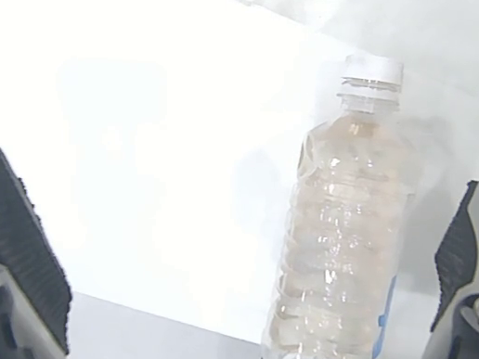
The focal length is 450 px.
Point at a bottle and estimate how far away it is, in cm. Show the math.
Pixel: (346, 245)
Endpoints: (287, 215), (403, 242)
Apparent span = sqrt((403 - 287)^2 + (242 - 215)^2) = 119 px
Physical span: about 6.1 cm
Depth = focal length * physical span / apparent span = 450 * 6.1 / 119 = 23.1 cm
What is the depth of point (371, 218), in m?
0.22
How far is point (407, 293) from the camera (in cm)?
27.6
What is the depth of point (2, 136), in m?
0.31
